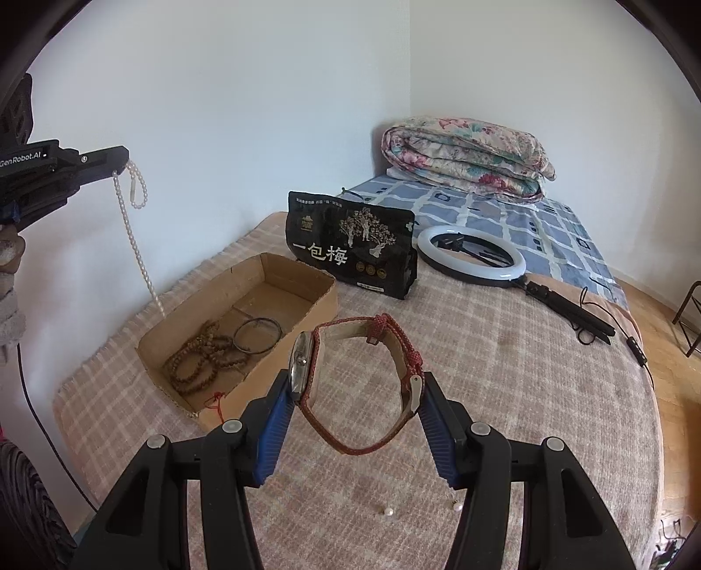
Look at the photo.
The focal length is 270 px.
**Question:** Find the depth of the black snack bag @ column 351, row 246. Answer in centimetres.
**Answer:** 43.3 centimetres

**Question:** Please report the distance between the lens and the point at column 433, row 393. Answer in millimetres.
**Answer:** 96 millimetres

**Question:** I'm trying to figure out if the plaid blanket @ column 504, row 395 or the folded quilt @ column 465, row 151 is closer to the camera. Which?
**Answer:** The plaid blanket

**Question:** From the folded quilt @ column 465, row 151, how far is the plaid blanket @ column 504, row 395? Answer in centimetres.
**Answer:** 99.8 centimetres

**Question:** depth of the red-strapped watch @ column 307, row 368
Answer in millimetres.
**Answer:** 106 millimetres

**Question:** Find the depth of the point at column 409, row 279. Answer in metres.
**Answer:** 0.436 metres

